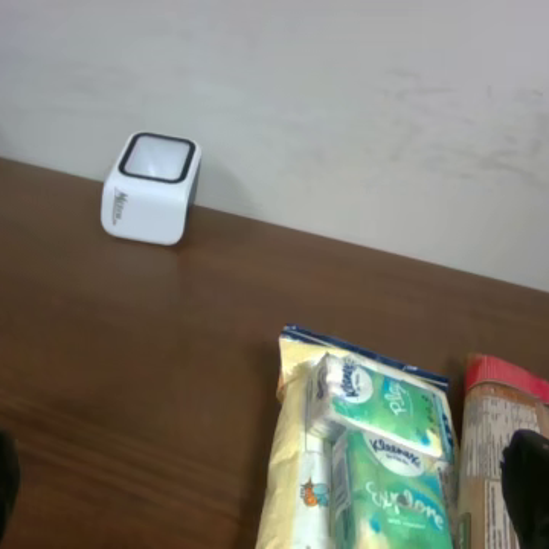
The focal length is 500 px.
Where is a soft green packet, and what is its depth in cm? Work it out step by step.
Pixel: (389, 513)
Endpoints: (331, 489), (439, 489)
Size in pixels = 439 - 331 = 108 px
Real size ≈ 5.4 cm
Distance from the camera = focal length * real size / size in pixels = 500 * 5.4 / 108 = 25.0 cm
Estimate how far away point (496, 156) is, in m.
0.546
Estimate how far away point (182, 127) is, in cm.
61.9
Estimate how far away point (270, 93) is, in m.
0.575
